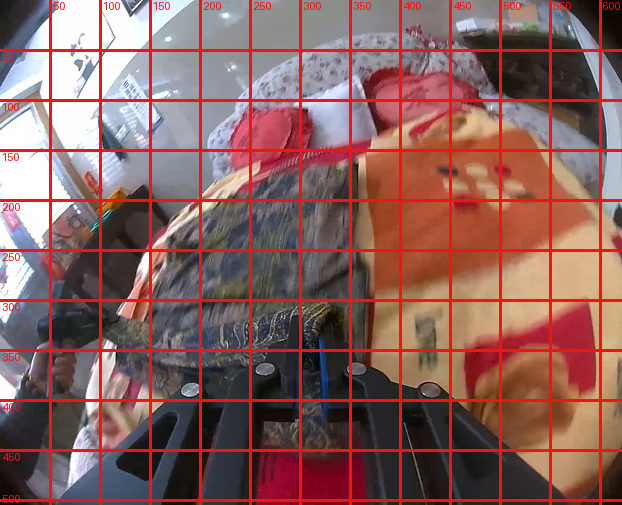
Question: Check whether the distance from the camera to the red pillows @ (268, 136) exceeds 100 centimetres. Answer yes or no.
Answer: no

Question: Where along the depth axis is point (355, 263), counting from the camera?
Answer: 24.1 centimetres

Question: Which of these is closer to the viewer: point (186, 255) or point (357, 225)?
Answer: point (357, 225)

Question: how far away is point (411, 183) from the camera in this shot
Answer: 28.9 centimetres

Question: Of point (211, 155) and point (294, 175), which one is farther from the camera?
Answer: point (211, 155)

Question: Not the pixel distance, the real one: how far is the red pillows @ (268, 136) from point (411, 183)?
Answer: 63.4 centimetres

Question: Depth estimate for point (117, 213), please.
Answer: 136.9 centimetres

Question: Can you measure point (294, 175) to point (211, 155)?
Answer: 87.8 centimetres

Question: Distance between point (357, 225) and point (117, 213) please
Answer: 192.0 centimetres

